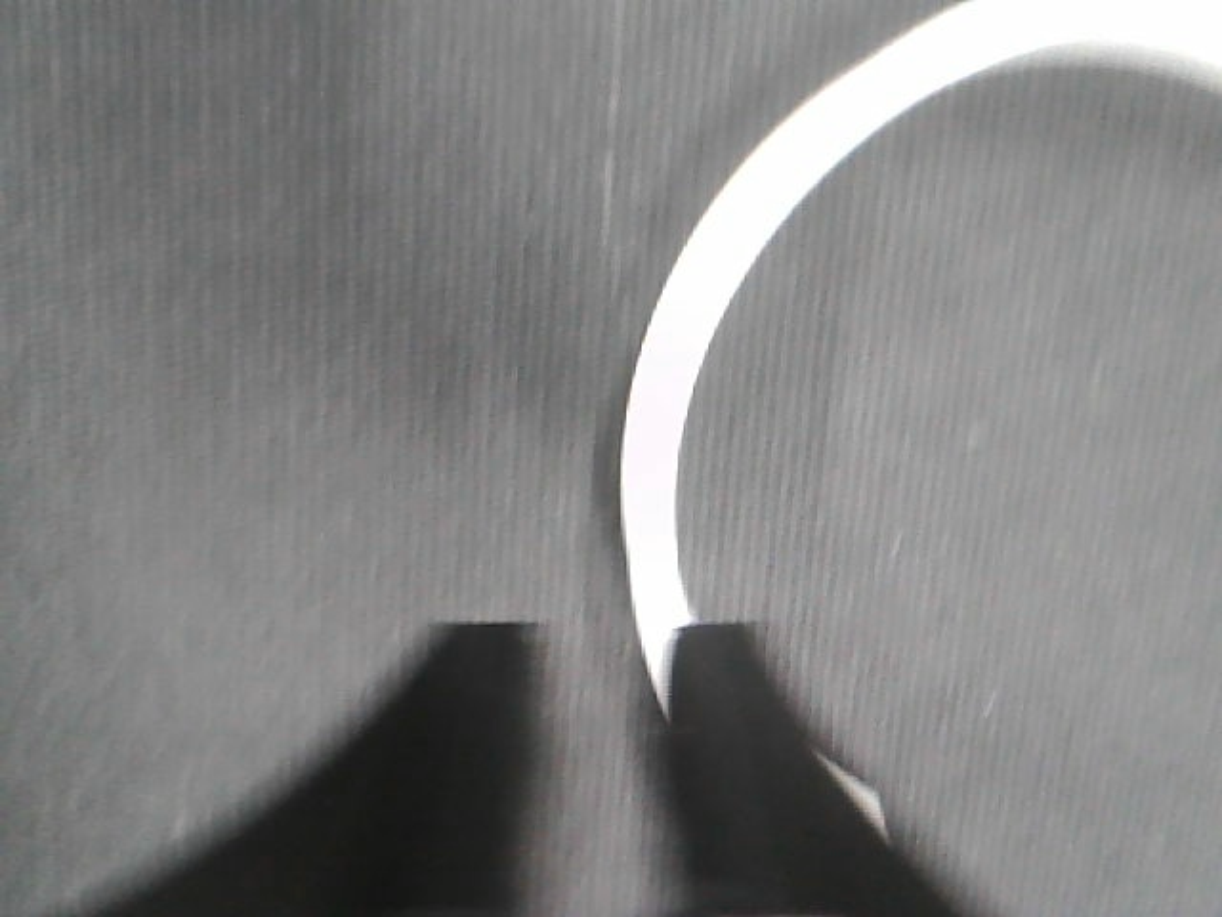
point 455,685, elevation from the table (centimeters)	8
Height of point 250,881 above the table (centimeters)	11
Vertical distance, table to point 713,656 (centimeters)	8
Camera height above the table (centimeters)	17
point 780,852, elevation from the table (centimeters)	11
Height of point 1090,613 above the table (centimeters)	0
